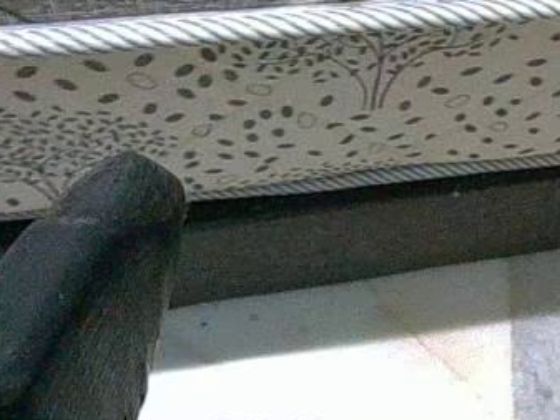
Does the surface at (x=534, y=251) lie farther from the camera than the surface at (x=157, y=326)? Write 1 for yes and 0 for no.

1

Does the surface at (x=371, y=77) lie farther from the camera than the surface at (x=63, y=297)? Write 1 for yes and 0 for no.

1

Does the surface at (x=399, y=9) lie farther from the camera than the surface at (x=349, y=95)? Write 1 for yes and 0 for no.

0

Say the depth of the surface at (x=261, y=92). Tell me briefly.

Maybe 10.3 in.

How far is the surface at (x=63, y=297) to the surface at (x=399, y=9)? Tell me briefly.

~7.3 in

